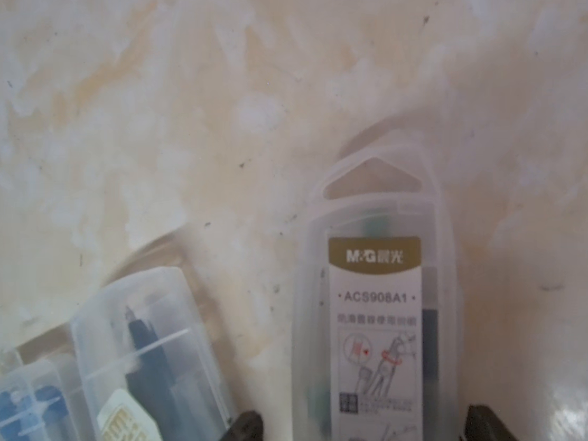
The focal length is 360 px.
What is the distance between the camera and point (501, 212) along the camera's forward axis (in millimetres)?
91

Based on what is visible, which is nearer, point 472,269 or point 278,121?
point 472,269

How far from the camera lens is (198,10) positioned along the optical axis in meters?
0.136

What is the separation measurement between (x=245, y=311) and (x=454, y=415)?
2.80 inches

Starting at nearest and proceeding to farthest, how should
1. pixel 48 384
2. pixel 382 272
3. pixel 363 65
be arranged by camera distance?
1. pixel 382 272
2. pixel 363 65
3. pixel 48 384

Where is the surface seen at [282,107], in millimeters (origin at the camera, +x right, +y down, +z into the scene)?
(-2, -34, 120)

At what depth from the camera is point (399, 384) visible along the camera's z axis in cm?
8.1

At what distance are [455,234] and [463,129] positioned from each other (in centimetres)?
2.8

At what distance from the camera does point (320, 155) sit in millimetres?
114

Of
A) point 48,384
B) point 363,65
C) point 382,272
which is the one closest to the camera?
point 382,272

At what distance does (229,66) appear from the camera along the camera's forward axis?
0.130m

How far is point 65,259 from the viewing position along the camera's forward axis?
0.157 meters

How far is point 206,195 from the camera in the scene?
0.131m

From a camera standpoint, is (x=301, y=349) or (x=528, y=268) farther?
(x=301, y=349)

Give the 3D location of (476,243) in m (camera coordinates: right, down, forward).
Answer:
(0.052, 0.006, 0.093)

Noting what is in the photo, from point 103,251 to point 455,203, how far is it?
0.424 ft

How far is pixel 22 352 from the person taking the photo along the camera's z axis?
16.4 cm

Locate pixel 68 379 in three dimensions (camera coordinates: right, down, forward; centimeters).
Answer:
(-8.3, 5.7, 15.0)

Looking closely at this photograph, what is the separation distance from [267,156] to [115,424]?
0.332 ft

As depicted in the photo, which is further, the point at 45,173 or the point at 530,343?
the point at 45,173

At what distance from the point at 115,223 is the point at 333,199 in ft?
0.283

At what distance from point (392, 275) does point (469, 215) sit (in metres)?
0.031

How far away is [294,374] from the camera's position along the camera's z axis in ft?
0.372
